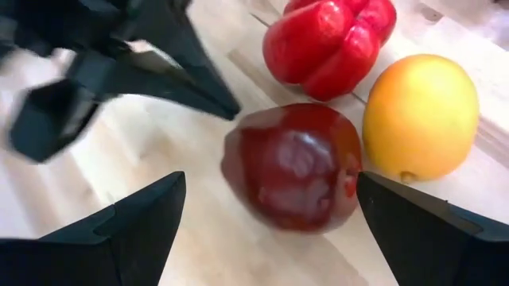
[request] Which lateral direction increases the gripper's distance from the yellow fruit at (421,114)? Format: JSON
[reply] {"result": "left"}
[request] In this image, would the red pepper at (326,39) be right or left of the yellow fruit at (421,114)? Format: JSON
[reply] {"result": "left"}
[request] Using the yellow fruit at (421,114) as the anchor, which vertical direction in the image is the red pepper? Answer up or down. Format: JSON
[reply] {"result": "up"}
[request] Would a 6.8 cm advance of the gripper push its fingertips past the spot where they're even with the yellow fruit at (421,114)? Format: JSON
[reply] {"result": true}
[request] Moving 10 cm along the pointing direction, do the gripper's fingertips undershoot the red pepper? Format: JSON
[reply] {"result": false}
